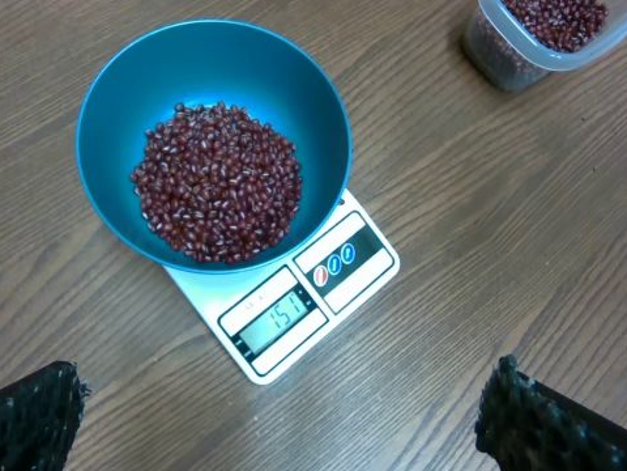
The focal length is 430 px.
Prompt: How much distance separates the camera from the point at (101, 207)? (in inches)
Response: roughly 9.4 inches

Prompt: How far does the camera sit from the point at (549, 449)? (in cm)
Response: roughly 7.8 centimeters

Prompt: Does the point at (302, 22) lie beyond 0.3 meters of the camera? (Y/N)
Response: Y

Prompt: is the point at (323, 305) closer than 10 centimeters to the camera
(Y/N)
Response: N

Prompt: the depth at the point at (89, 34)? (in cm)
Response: roughly 36.8 centimeters

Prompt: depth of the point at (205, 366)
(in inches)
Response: roughly 12.6 inches

